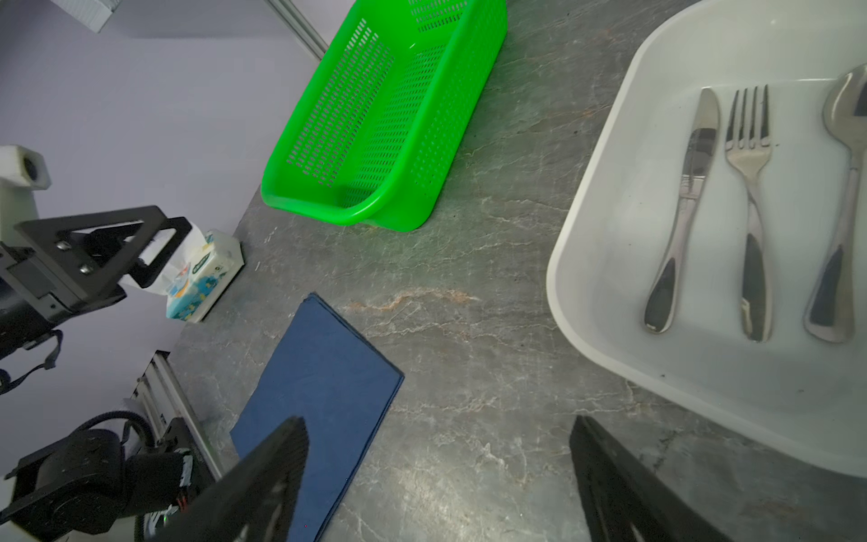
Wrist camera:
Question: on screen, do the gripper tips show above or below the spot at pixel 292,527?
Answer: above

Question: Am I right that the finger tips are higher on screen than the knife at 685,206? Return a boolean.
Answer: false

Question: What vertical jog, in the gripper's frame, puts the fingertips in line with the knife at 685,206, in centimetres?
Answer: up: 2.1 cm

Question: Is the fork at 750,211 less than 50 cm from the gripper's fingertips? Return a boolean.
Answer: true

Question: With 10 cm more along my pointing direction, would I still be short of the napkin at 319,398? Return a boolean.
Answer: true

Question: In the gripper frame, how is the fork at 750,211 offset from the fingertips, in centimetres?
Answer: right: 21.1 cm, up: 2.4 cm, forward: 13.1 cm

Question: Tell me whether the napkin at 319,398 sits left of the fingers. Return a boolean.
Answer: true

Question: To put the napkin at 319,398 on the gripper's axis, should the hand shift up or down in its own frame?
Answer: down

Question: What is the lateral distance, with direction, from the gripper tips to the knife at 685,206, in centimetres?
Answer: right: 18.3 cm

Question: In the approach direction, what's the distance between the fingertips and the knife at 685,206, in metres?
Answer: 0.152 m

